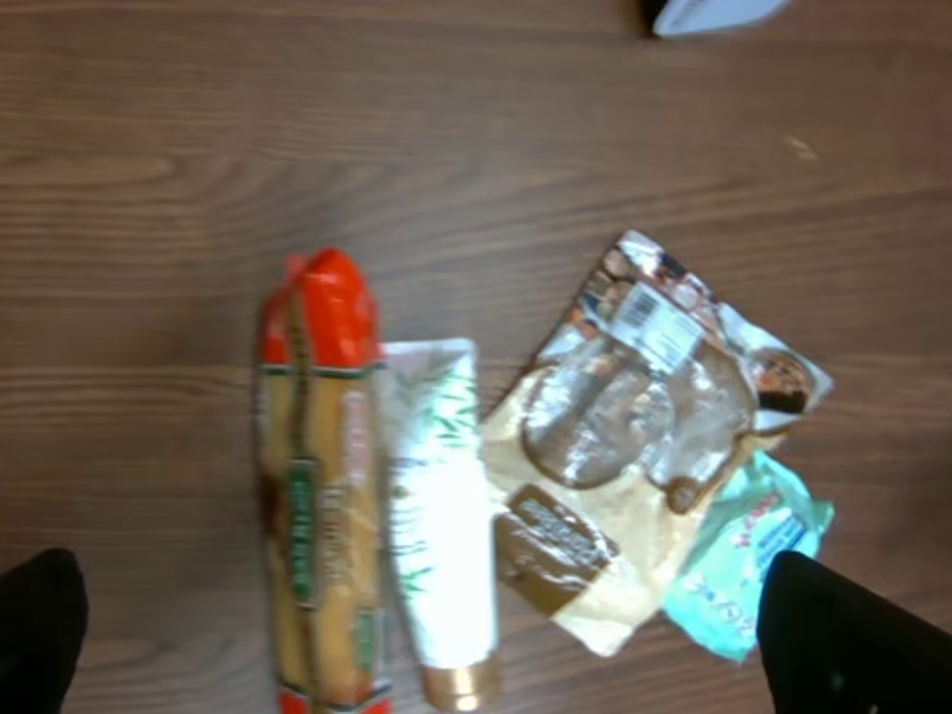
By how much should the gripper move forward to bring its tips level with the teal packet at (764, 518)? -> 252 mm
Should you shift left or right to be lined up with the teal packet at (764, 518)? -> right
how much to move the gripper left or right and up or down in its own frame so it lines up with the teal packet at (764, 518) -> right by 223 mm and down by 199 mm
